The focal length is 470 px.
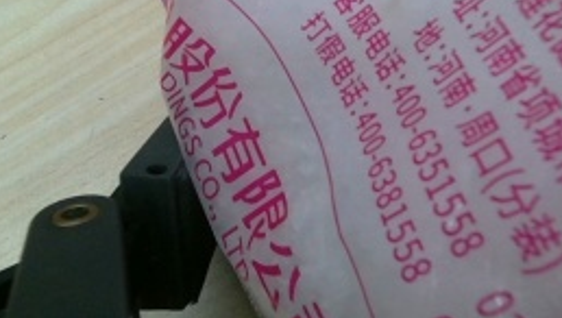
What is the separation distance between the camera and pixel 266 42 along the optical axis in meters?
0.063

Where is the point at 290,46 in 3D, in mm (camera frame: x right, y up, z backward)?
(1, 15, -62)

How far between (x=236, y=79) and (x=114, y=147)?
6.1 cm

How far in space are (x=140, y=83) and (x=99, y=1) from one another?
0.032 meters

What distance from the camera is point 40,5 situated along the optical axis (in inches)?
5.40

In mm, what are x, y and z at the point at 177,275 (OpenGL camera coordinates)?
(-16, -18, -76)

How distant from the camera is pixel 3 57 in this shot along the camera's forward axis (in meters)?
0.130

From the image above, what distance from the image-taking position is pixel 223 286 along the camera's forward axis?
0.102m

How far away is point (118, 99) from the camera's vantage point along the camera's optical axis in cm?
12.3

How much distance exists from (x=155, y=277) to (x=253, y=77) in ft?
0.117

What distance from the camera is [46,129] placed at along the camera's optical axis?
0.120 meters

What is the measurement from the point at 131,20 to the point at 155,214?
77mm

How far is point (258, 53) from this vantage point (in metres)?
0.064

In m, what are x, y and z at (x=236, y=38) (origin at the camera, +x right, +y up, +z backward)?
(-0.006, 0.017, -0.066)

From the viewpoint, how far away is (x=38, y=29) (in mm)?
134

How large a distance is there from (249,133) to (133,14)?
8.6 centimetres

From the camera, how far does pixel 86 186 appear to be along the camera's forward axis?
11.3 centimetres
